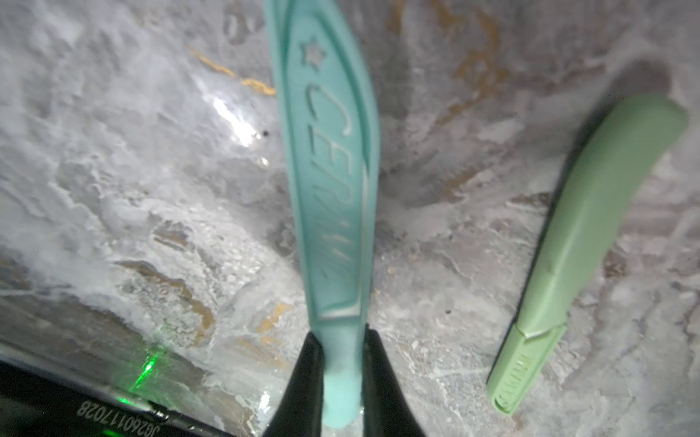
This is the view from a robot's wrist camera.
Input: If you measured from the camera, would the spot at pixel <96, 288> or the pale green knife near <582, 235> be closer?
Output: pale green knife near <582, 235>
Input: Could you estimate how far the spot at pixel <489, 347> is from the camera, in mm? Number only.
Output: 122
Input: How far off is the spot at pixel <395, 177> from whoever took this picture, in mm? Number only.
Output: 75
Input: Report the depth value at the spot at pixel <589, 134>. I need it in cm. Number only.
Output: 7.0
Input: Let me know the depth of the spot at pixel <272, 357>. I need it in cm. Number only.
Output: 12.3
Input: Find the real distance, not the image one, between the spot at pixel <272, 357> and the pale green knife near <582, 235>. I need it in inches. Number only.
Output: 5.3
